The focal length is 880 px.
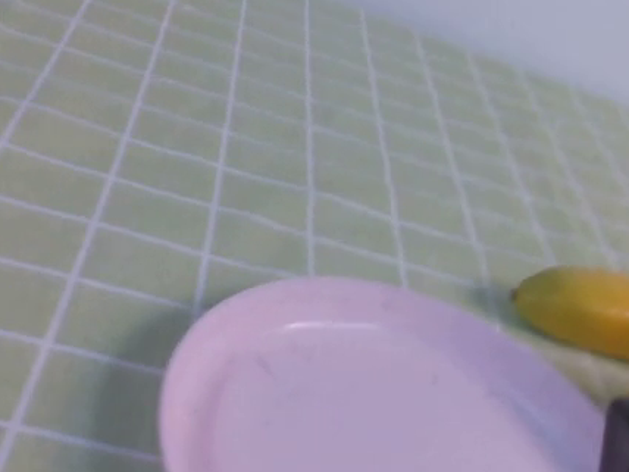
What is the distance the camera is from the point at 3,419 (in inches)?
11.07

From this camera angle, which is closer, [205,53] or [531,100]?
[205,53]

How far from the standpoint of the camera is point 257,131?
512 millimetres

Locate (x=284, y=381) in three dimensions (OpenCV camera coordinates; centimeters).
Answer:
(-1.2, 5.6, 33.6)

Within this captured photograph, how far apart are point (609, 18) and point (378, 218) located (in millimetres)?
386

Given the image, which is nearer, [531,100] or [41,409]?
[41,409]

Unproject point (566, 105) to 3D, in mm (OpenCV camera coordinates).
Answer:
(212, -110, 751)

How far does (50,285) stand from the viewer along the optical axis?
1.121ft

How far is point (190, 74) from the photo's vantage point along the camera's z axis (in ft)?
1.79

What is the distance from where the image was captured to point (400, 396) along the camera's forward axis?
0.35 m

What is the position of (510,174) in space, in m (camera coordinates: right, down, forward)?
(0.130, -0.041, 0.586)

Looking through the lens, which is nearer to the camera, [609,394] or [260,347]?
[260,347]

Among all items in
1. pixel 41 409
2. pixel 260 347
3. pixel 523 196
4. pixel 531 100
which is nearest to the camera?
pixel 41 409

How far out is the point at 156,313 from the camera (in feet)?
1.14

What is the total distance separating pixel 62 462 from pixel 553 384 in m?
0.20

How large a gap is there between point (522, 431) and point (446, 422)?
0.04 m

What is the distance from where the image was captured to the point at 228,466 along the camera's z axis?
0.29 m

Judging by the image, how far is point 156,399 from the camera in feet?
1.02

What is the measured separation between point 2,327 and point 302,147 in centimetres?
23.8

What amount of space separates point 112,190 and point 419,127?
0.840ft

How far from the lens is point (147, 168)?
0.44 meters

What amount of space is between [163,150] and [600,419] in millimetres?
247

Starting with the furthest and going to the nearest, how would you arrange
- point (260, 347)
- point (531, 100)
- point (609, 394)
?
point (531, 100)
point (609, 394)
point (260, 347)
